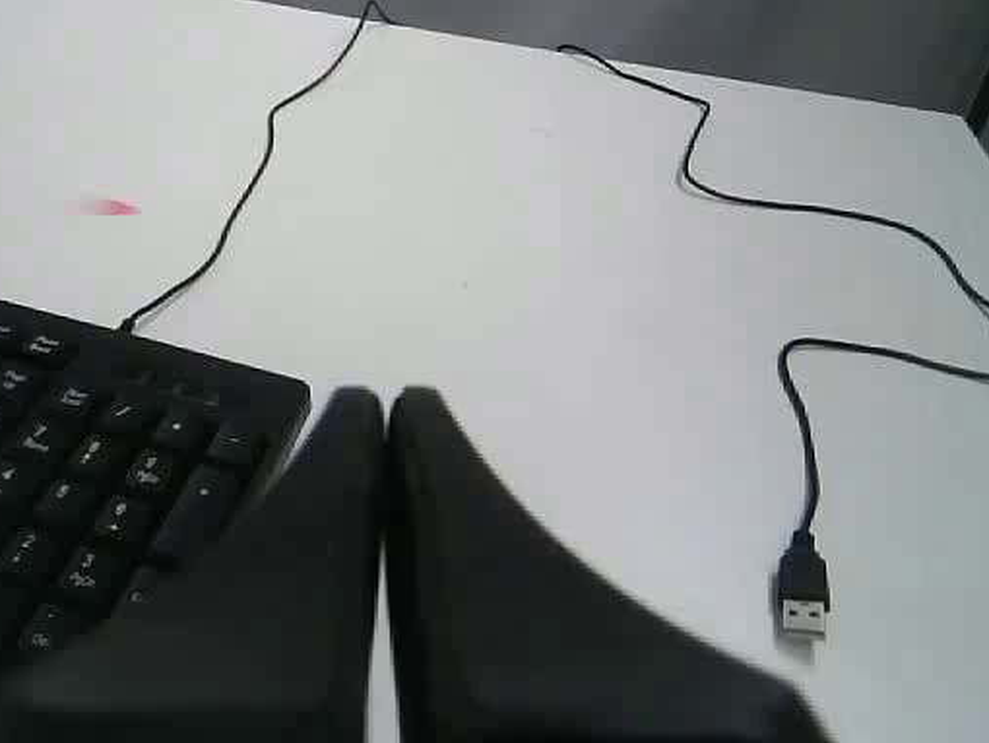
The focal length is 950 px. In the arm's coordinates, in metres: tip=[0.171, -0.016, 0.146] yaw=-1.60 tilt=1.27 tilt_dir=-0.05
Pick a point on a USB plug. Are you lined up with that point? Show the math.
USB plug: pixel (801, 598)
Going straight down, the gripper lands: below the picture
Error right in the picture ≈ 0.154 m
Error up in the picture ≈ 0.103 m
Picture right, in the arm's axes = (cos(yaw), sin(yaw)) = (cos(-1.60), sin(-1.60)) = (-0.029, -1.000)
Picture up, in the arm's axes = (-sin(yaw), cos(yaw)) = (1.000, -0.029)
Move = error right * picture right + error up * picture up = 0.154 * (-0.029, -1.000) + 0.103 * (1.000, -0.029) = (0.099, -0.157) m
New position = tip + move = (0.171, -0.016) + (0.099, -0.157) = (0.270, -0.173) m
Length of the move = sqrt(0.099^2 + (-0.157)^2) = 0.186 m
Lined up (within 0.02 m)? 0.186 >= 0.02, so no
